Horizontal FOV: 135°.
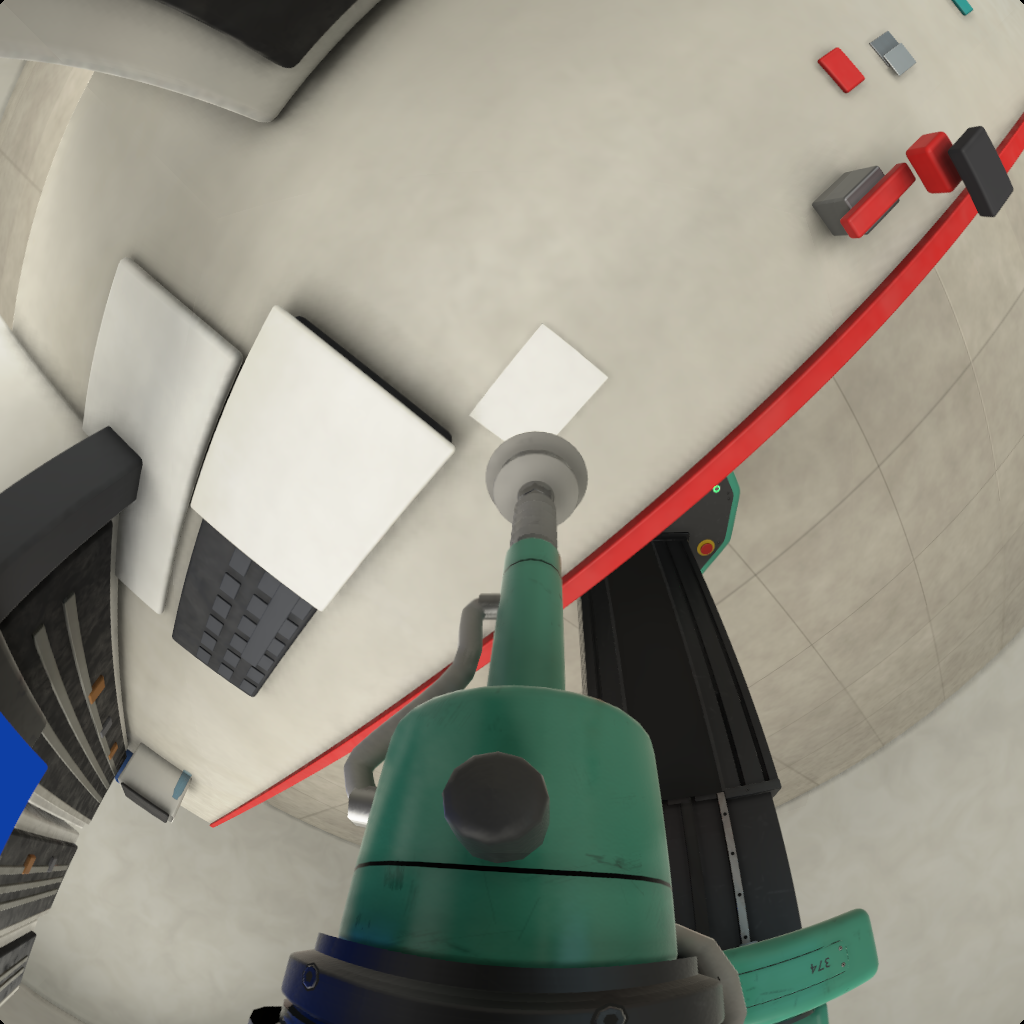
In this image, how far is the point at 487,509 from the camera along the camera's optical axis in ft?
1.342

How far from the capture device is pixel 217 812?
1.276 meters

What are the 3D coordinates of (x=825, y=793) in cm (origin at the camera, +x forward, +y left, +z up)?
(224.1, -243.0, -218.2)

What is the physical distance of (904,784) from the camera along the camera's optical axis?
5.710 ft

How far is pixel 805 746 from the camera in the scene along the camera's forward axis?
1984 millimetres

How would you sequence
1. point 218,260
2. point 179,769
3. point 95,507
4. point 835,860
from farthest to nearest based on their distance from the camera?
point 835,860 > point 179,769 > point 95,507 > point 218,260

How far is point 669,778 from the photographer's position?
1.616ft

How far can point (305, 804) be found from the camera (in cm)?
293.9

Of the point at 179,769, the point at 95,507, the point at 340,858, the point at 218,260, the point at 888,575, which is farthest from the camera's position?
the point at 340,858

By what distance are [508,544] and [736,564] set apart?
3.941ft

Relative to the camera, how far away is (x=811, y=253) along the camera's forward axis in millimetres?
261

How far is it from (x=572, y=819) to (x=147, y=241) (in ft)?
1.826

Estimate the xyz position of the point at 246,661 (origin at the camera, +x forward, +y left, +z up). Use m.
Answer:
(0.544, 0.400, -0.225)

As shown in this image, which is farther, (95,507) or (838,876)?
(838,876)

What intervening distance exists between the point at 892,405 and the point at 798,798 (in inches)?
124.55

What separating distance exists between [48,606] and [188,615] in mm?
228

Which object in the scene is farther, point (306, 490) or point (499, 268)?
point (306, 490)

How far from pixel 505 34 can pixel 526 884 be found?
447 mm

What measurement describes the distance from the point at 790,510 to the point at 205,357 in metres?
1.508

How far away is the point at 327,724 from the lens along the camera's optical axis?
2.123 feet

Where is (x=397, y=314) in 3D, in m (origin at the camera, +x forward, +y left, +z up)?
(0.323, 0.094, 0.162)

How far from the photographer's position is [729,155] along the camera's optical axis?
23.2 centimetres

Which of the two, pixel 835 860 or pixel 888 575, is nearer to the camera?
pixel 888 575
